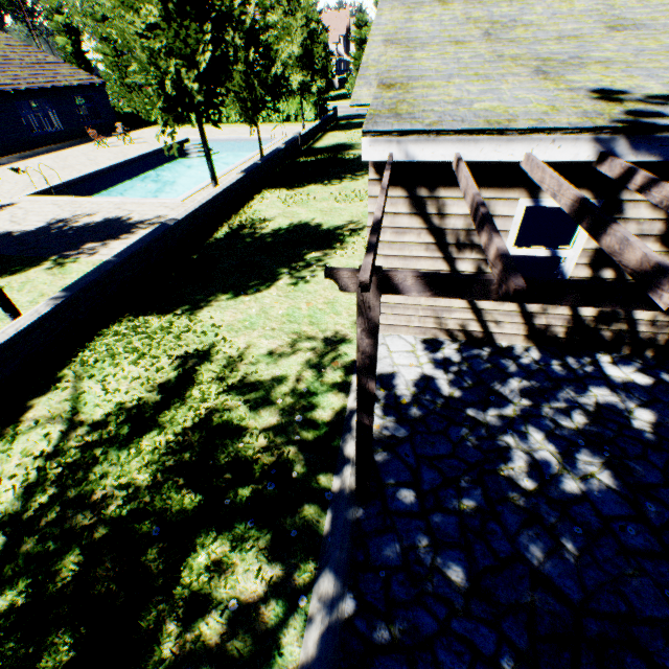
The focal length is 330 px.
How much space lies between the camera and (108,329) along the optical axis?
6.93m

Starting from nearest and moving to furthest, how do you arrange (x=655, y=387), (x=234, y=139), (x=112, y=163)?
1. (x=655, y=387)
2. (x=112, y=163)
3. (x=234, y=139)

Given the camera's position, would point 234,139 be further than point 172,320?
Yes

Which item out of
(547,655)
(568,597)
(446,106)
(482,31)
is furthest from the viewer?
(482,31)

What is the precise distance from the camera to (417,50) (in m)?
7.08

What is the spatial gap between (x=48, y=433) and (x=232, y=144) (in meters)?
26.3

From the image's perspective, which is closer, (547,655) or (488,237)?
(488,237)

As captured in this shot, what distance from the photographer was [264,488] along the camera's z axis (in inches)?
165

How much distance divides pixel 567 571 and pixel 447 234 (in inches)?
170

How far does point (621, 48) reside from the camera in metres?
5.98

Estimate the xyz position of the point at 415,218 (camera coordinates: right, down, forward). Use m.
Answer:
(1.22, -1.73, 5.02)

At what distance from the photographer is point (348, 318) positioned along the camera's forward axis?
692 cm

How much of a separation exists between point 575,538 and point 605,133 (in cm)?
447

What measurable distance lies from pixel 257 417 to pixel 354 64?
4939 centimetres

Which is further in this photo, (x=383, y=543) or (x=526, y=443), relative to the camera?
(x=526, y=443)

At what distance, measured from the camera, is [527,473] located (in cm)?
423

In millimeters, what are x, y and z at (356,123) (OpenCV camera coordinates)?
(1896, -17769, 28219)

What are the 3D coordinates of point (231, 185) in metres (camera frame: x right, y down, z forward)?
(-3.82, -5.53, 12.41)

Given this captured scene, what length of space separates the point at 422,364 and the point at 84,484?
5.16 meters

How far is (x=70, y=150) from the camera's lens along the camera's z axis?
23703 mm

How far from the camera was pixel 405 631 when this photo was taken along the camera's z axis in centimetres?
310

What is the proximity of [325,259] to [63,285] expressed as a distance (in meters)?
6.69

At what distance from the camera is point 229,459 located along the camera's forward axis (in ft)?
14.9
